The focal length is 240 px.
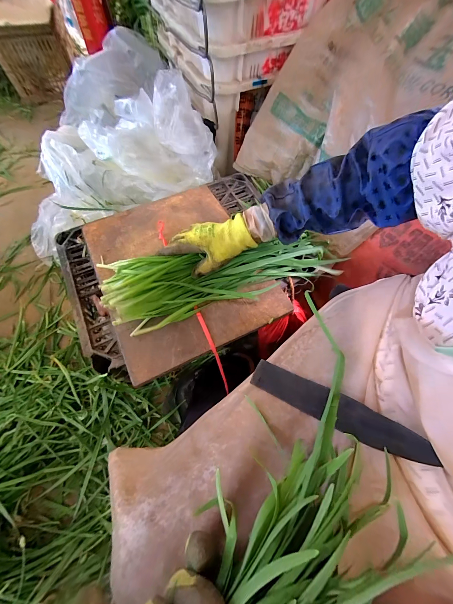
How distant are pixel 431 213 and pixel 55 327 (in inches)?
32.52

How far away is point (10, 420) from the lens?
54.4 cm

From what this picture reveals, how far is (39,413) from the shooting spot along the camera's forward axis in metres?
0.55

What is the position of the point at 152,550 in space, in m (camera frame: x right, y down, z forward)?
(-0.064, 0.212, 0.211)

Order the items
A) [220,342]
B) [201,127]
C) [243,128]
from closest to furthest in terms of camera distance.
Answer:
[220,342] → [201,127] → [243,128]

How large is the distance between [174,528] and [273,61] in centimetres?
96.7

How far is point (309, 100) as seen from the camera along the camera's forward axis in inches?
23.60

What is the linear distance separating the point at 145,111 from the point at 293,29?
0.45 meters

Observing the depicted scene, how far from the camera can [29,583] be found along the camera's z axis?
0.44 meters

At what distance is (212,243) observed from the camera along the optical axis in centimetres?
37.8

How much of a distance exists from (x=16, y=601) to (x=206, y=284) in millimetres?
635

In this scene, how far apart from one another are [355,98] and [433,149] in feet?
1.42

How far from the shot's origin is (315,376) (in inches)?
10.17

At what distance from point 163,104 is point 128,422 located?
0.79 m

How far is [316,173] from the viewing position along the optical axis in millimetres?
329

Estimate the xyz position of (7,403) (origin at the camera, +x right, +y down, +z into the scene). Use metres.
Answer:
(-0.528, 0.241, 0.563)

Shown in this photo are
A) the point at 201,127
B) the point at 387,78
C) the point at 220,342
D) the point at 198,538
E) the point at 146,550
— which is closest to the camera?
the point at 198,538

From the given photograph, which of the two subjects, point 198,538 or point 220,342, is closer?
point 198,538

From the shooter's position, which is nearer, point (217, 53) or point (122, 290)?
point (122, 290)

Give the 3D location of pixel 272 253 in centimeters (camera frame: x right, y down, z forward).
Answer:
(8.8, -9.6, 45.5)

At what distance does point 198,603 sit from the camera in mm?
144

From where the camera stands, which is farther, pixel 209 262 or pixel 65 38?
pixel 65 38

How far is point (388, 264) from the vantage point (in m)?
0.50
